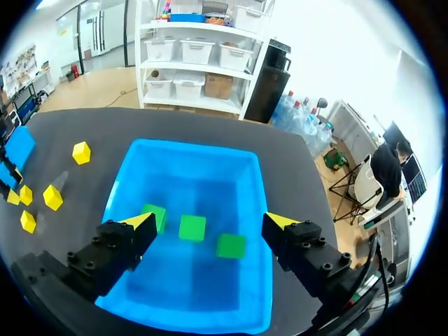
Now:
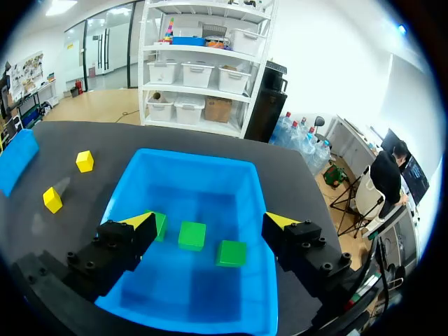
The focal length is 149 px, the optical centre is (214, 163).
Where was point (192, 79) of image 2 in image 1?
[192, 56]
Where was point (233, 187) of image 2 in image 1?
[234, 176]
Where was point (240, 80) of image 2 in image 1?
[242, 57]
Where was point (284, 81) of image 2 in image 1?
[287, 60]
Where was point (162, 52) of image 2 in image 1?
[159, 30]
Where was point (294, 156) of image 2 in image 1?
[296, 143]
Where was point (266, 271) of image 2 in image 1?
[263, 268]
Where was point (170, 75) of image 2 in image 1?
[169, 52]
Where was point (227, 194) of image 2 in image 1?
[228, 183]
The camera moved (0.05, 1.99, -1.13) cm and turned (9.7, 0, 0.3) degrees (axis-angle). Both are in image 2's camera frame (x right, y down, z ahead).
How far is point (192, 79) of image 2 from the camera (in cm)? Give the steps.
In image 1: (192, 56)
Lens distortion: too large to triangulate
Estimated depth ≈ 118.2 cm
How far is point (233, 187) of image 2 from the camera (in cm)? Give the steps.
In image 1: (234, 176)
Lens distortion: small
Corrected for the turn = (234, 176) rotated by (-9.7, 0, -0.3) degrees = (235, 202)
Shift in y = 202 − 187 = 15 px
Pixels from centre = 202 − 163 = 39 px
Depth = (focal length × move down − pixels from centre × move ahead) ÷ shift = (149 × 1.99 − 39 × (-1.13)) ÷ 15 = (296.51 − (-44.07)) ÷ 15 = 340.58 ÷ 15 = 22.7 cm
